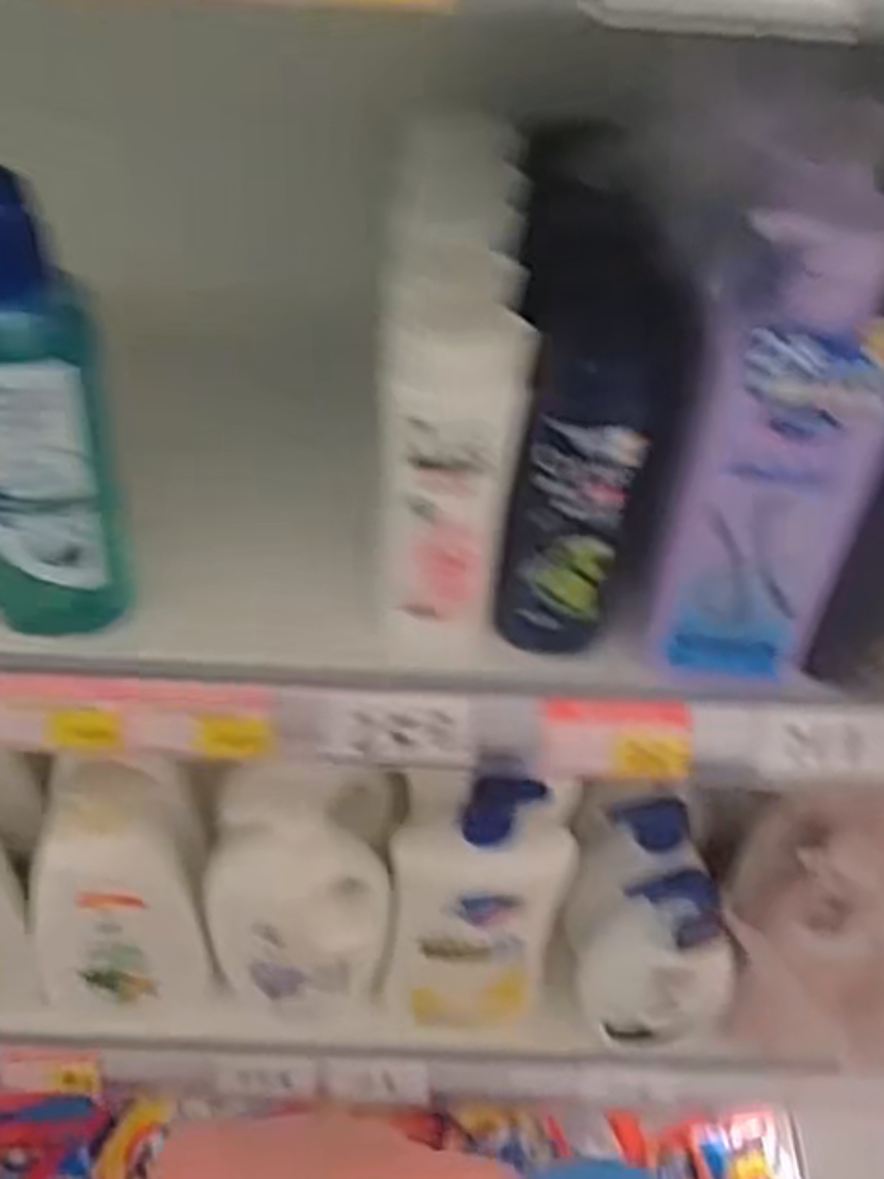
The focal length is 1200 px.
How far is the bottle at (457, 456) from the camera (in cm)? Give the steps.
Edges: (466, 310), (420, 642)
Actual size ≈ 14.6 cm
Apparent size = √((466 − 420)² + (642 − 310)²) = 335 px
Depth = focal length × actual size ÷ apparent size = 1200 × 14.6 ÷ 335 = 52.3 cm
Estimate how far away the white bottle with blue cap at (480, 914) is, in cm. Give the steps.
Edges: (482, 774), (480, 1027)
Actual size ≈ 17.1 cm
Apparent size = √((482 − 480)² + (1027 − 774)²) = 253 px
Depth = focal length × actual size ÷ apparent size = 1200 × 17.1 ÷ 253 = 81.1 cm
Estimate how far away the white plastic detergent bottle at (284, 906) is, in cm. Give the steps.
Edges: (291, 823), (291, 1010)
Actual size ≈ 12.8 cm
Apparent size = 1010 − 823 = 187 px
Depth = focal length × actual size ÷ apparent size = 1200 × 12.8 ÷ 187 = 82.1 cm
